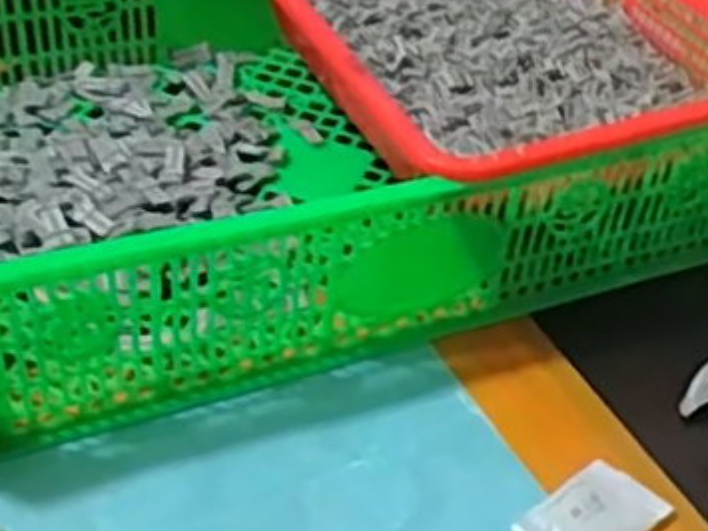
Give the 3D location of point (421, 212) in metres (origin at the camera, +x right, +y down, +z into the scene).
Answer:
(0.031, -0.024, 0.516)

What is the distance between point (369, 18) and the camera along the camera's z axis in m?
0.705

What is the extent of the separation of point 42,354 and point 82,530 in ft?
0.239

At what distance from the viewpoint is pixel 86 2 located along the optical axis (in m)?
0.678

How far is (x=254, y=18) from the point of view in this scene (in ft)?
2.417

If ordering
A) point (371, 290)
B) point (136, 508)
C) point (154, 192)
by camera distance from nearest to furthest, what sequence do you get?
point (136, 508) → point (371, 290) → point (154, 192)

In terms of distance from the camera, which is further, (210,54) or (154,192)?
(210,54)

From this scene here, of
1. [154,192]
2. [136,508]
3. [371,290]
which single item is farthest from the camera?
[154,192]

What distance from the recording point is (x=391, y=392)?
0.535 metres

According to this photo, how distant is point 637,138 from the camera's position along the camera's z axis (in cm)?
53.6

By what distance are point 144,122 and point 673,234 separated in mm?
302

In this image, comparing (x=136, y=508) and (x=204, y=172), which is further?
(x=204, y=172)

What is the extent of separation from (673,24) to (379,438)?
1.032ft

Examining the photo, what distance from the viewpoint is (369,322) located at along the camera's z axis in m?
0.553

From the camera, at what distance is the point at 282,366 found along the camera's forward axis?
0.542m

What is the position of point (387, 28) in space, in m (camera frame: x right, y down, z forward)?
(0.021, -0.145, 0.703)

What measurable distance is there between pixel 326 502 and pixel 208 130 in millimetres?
256

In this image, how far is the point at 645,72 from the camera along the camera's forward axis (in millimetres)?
645

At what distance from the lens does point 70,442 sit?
0.499 m

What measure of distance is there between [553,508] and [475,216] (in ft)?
0.464

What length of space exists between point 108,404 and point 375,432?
11.8cm

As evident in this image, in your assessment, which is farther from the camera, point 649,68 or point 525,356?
point 649,68

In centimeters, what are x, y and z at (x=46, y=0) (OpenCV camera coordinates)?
(-17.6, -15.2, 67.0)
